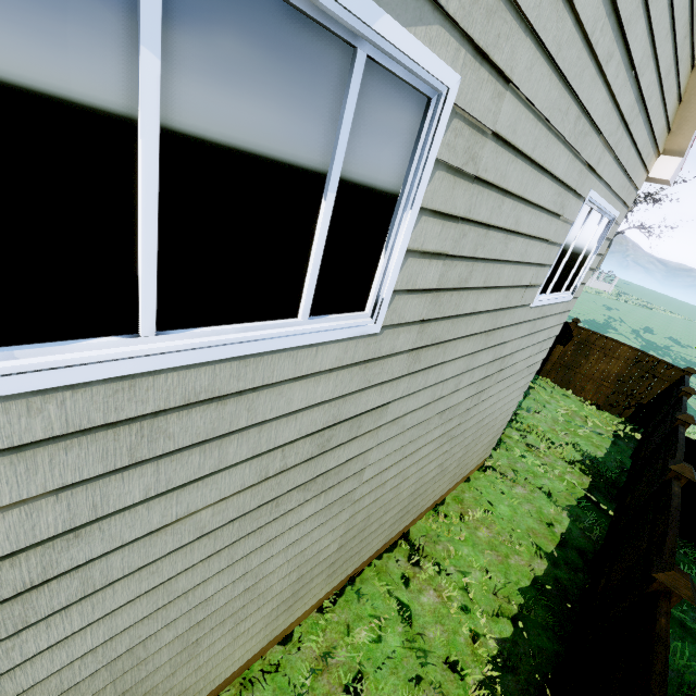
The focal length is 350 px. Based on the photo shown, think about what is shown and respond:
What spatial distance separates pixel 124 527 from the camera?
163cm

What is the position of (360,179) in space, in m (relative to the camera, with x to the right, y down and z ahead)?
(0.06, -0.80, 1.66)

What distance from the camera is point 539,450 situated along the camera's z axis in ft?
29.4

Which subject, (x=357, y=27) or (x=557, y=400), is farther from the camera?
(x=557, y=400)

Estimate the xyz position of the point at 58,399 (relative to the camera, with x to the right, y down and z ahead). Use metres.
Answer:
(-0.97, 0.17, 1.17)

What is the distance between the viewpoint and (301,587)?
3.65 m

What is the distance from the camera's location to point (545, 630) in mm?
4953

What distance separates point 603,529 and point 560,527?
1072 mm

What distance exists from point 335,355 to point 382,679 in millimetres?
4229

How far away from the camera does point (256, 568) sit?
2.74m

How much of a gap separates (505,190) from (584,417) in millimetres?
11674

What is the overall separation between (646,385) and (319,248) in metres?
14.2

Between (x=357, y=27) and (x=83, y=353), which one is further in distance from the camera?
(x=357, y=27)

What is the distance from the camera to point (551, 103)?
2.40m

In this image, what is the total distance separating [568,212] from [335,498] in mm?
3732

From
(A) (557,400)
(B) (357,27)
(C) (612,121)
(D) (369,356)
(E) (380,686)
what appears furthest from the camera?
(A) (557,400)

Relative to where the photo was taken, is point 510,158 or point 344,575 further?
point 344,575

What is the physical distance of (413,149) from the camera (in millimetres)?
1791

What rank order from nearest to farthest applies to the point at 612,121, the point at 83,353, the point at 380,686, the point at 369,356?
the point at 83,353 → the point at 369,356 → the point at 612,121 → the point at 380,686

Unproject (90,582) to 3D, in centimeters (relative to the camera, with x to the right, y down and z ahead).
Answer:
(-121, 111, 164)

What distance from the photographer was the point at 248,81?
115 cm

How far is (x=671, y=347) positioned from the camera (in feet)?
89.7

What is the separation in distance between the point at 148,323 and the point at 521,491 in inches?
324
